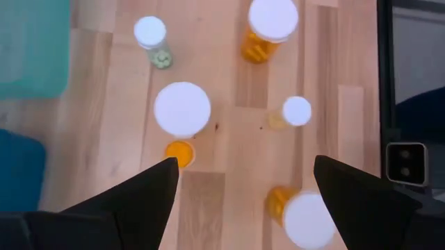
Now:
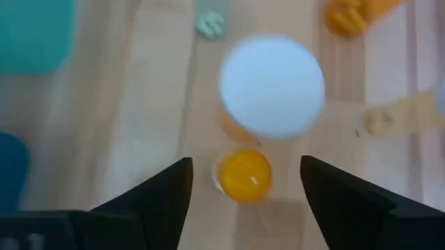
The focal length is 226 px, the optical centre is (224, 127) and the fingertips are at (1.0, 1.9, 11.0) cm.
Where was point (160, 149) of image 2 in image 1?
[130, 144]
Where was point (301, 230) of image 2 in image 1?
[222, 191]
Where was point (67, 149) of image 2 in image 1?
[70, 146]
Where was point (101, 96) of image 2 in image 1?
[90, 110]
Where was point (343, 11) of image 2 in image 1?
[252, 48]
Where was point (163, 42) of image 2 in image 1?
[129, 72]
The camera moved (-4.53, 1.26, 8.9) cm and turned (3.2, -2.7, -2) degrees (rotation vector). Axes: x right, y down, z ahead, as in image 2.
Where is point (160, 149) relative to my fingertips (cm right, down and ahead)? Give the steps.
Match in image 1: (130, 144)
Lens distortion: small
Corrected for the turn = (130, 144) rotated by (-3.2, 2.7, 2) degrees = (141, 153)
Parallax in x = 141 - 160 = -19 px
Pixels from centre = 141 - 224 = -83 px
Depth = (focal length × move right - pixels from centre × move ahead) / parallax = (226 × (-4.53) - (-83) × 8.9) / (-19) = (-1023.78 - (-738.7)) / (-19) = -285.08 / (-19) = 15.0 cm
Right of the camera = (x - centre x) × depth / focal length = (160 - 224) × 15.0 / 226 = -4.2 cm
Down from the camera = (y - centre y) × depth / focal length = (149 - 127) × 15.0 / 226 = 1.5 cm
From the fingertips = (right, down, depth) - fingertips = (-4.2, 1.5, 15.0) - (1.0, 1.9, 11.0) = (-5.2, -0.4, 4.0) cm
Would closing now pinch that exact spot? no
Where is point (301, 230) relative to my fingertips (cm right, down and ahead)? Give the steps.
Match in image 1: (222, 191)
Lens distortion: small
Corrected for the turn = (222, 191) rotated by (-3.2, 2.7, 2) degrees = (230, 205)
Parallax in x = 230 - 301 = -71 px
Pixels from centre = 230 - 224 = 6 px
Depth = (focal length × move right - pixels from centre × move ahead) / parallax = (226 × (-4.53) - 6 × 8.9) / (-71) = (-1023.78 - 53.4) / (-71) = -1077.18 / (-71) = 15.2 cm
Right of the camera = (x - centre x) × depth / focal length = (301 - 224) × 15.2 / 226 = 5.2 cm
Down from the camera = (y - centre y) × depth / focal length = (230 - 127) × 15.2 / 226 = 6.9 cm
From the fingertips = (right, down, depth) - fingertips = (5.2, 6.9, 15.2) - (1.0, 1.9, 11.0) = (4.2, 5.0, 4.2) cm
Would closing now pinch that exact spot? no
